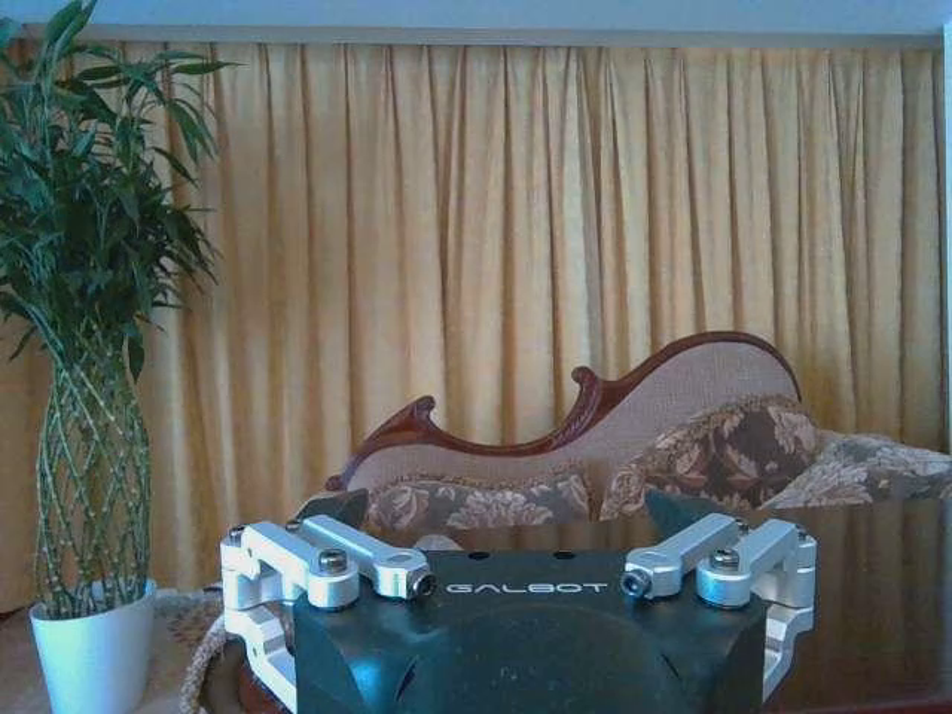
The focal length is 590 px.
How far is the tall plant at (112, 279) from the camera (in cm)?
181.7
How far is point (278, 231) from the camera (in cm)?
246.1
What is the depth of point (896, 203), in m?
2.740
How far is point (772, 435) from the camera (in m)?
1.825
